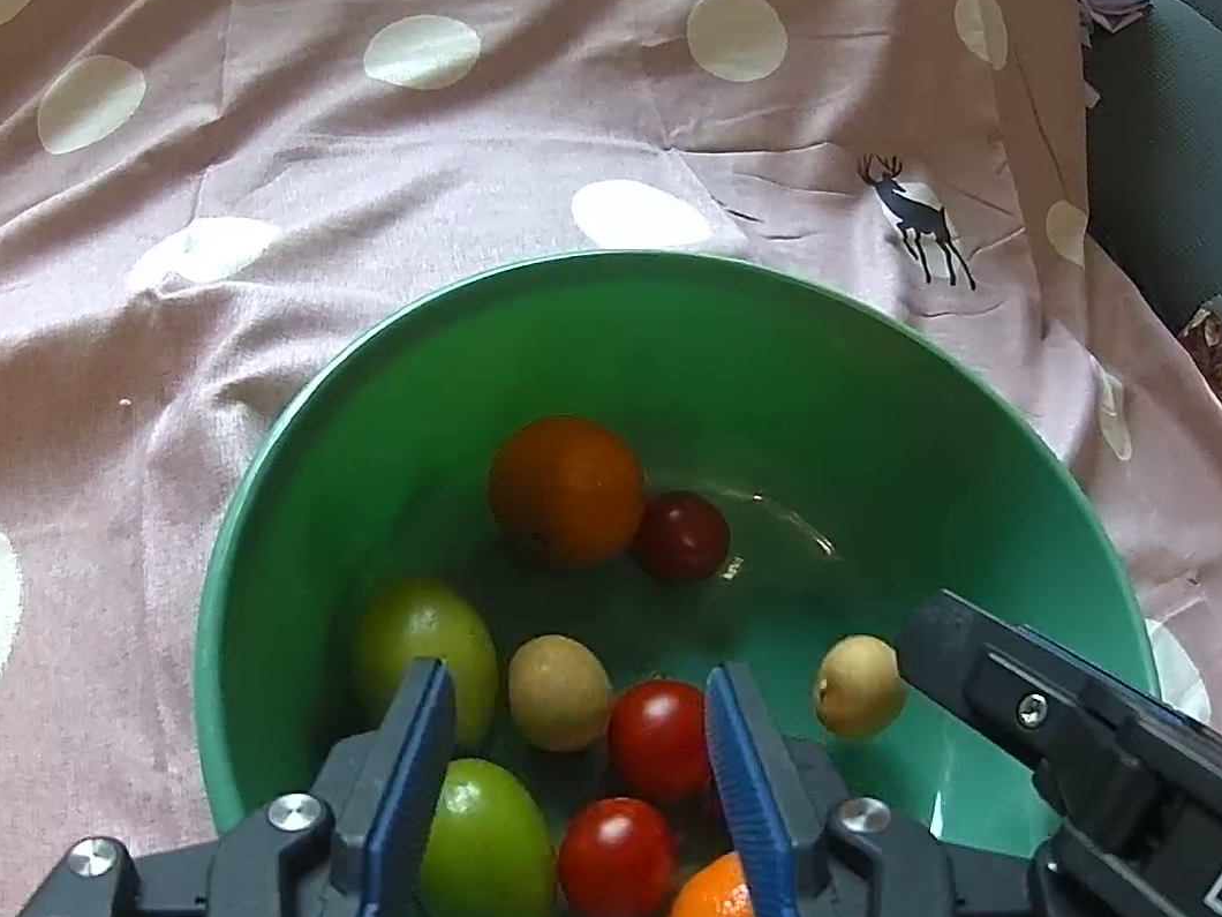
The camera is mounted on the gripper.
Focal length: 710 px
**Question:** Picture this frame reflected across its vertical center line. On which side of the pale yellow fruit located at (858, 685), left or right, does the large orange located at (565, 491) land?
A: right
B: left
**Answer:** A

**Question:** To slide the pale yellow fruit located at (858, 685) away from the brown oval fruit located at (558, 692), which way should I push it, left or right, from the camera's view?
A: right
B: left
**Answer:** A

